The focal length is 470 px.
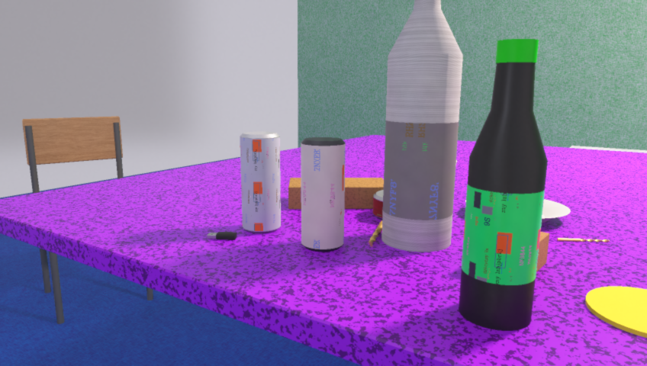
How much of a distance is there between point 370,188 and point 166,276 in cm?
36.4

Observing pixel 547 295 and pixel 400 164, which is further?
pixel 400 164

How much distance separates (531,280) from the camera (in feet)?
1.242

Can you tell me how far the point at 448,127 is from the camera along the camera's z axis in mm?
540

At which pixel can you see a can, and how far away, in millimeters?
(260,181), 611 millimeters

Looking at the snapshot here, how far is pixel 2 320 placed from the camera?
2019 mm

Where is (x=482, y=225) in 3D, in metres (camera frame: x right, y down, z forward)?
(0.128, 0.034, 0.374)

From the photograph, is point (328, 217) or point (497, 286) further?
point (328, 217)

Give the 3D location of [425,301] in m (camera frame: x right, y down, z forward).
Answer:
(0.095, 0.110, 0.432)

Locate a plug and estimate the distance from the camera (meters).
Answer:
(223,235), 0.600 meters

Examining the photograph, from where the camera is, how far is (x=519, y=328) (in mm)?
383

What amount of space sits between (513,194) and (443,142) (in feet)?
0.627

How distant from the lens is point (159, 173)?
106.4 cm

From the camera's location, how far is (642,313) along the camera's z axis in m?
0.403

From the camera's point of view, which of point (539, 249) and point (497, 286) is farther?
point (539, 249)

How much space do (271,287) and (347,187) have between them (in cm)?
32.3

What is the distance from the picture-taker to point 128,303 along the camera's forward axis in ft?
7.188

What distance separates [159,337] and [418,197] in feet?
5.475

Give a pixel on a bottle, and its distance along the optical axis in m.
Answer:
(504, 199), 0.360 m

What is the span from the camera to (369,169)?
1.133 meters
